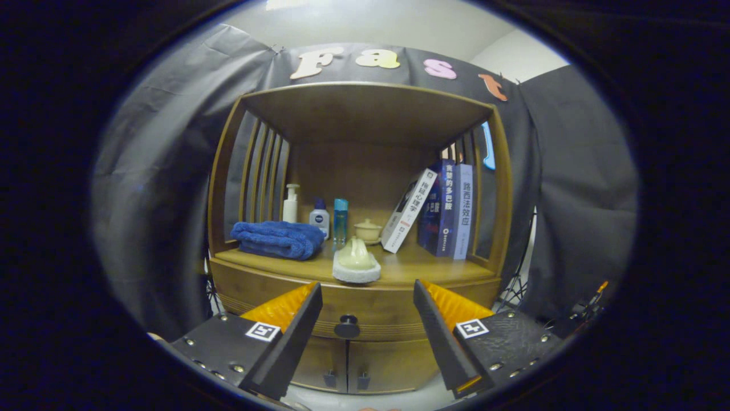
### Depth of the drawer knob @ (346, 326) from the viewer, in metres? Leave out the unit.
0.212

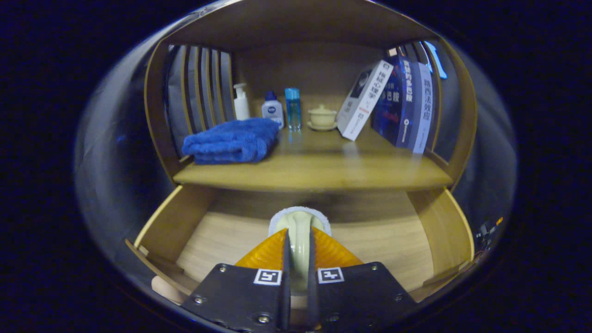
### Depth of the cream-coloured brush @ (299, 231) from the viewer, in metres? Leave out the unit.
0.134

